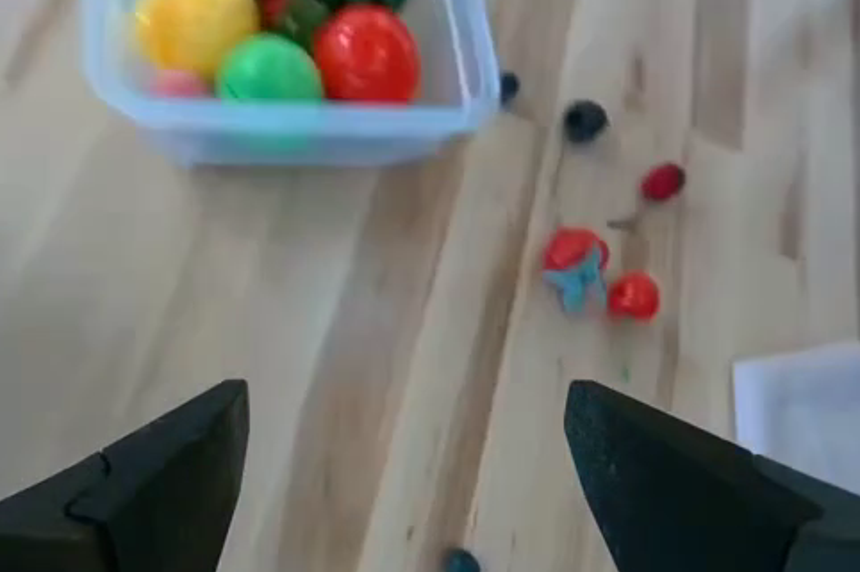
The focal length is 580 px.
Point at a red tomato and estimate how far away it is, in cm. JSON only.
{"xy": [366, 54], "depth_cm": 26.9}
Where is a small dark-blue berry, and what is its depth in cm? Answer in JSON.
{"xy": [461, 563], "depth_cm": 24.7}
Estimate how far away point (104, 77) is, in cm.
21.6
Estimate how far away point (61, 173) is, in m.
0.264
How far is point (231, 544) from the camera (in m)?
0.237
